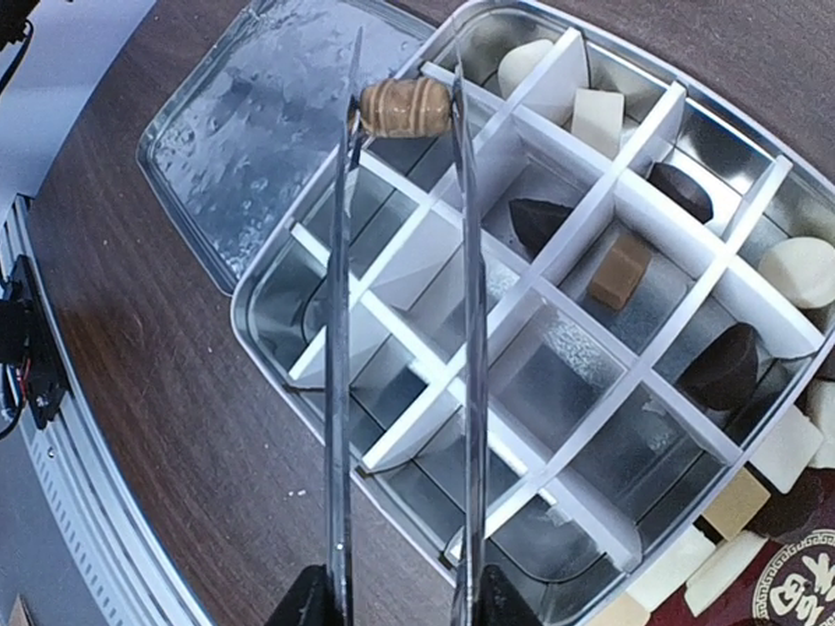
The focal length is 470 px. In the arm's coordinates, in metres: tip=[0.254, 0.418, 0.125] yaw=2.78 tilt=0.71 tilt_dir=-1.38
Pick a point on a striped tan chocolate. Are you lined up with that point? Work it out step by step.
Striped tan chocolate: pixel (405, 106)
Where the gripper would land, going straight down: (507, 498)
Offset right in the picture: about -0.008 m
Offset up in the picture: about 0.135 m
Picture right, in the arm's axes = (cos(yaw), sin(yaw)) = (cos(2.78), sin(2.78)) = (-0.935, 0.354)
Picture up, in the arm's axes = (-sin(yaw), cos(yaw)) = (-0.354, -0.935)
Move = offset right * picture right + offset up * picture up = -0.008 * (-0.935, 0.354) + 0.135 * (-0.354, -0.935) = (-0.040, -0.129) m
New position = tip + move = (0.254, 0.418) + (-0.040, -0.129) = (0.214, 0.289) m
Distance to move = sqrt((-0.040)^2 + (-0.129)^2) = 0.135 m
Lined up (within 0.02 m)? 0.135 >= 0.02, so no
